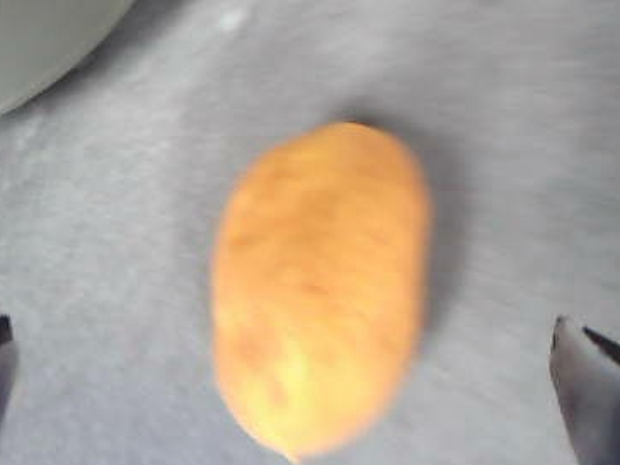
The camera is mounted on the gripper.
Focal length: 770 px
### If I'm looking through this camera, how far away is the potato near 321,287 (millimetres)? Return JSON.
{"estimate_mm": 204}

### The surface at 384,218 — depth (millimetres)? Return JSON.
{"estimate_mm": 212}

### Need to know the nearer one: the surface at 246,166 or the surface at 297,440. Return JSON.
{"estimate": "surface at 297,440"}

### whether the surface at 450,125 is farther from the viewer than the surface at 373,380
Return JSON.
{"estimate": true}

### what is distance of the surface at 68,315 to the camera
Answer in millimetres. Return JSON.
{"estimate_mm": 261}

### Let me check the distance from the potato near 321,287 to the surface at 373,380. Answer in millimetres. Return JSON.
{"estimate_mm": 30}

